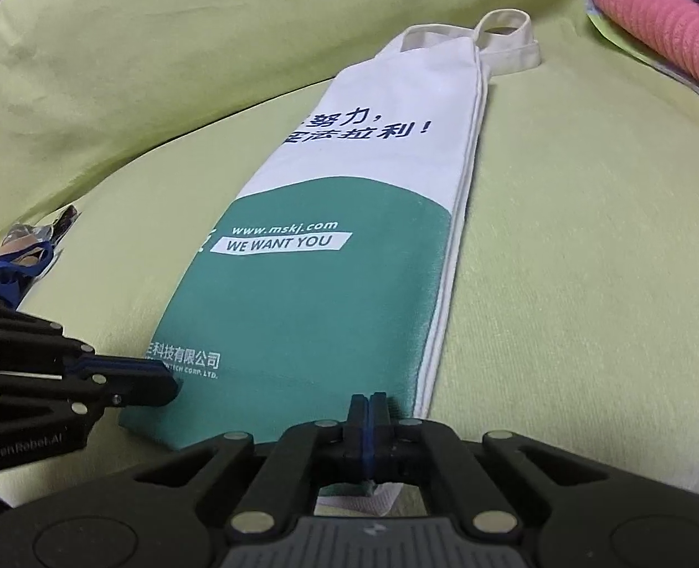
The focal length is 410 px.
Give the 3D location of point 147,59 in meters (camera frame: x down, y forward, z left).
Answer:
(-0.350, 0.521, 0.316)

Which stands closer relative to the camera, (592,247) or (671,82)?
(592,247)

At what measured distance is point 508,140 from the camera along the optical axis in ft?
0.951

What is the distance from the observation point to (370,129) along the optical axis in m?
0.320

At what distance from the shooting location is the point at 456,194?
231mm

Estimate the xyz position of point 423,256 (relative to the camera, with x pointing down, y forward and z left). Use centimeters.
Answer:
(-1.4, 20.8, -3.7)

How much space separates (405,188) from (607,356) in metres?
0.148

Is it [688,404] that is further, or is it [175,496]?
[688,404]

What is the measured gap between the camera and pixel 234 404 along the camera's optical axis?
194 millimetres

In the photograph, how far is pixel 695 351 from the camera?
0.144 meters

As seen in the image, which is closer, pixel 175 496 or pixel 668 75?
pixel 175 496

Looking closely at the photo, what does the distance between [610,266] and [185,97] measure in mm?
616

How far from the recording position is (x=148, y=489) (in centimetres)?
6.1

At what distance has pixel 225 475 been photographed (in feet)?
0.242

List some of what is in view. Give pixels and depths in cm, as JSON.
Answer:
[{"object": "blue strap", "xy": [18, 275], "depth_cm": 43.6}]

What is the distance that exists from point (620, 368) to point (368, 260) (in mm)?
136

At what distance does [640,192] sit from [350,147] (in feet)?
0.691

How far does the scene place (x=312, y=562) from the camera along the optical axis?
0.048 m
